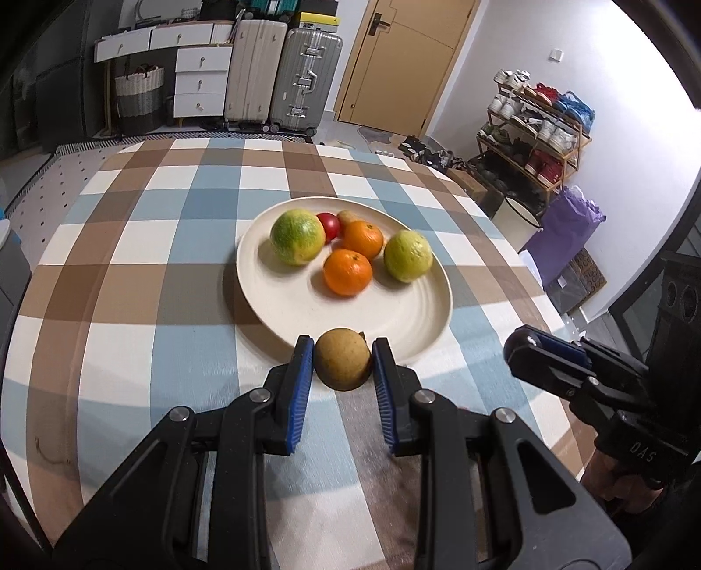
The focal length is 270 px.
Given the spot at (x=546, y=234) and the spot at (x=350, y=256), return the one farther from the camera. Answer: the spot at (x=546, y=234)
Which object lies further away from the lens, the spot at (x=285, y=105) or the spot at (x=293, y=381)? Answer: the spot at (x=285, y=105)
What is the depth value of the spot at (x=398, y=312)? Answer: 24.4 cm
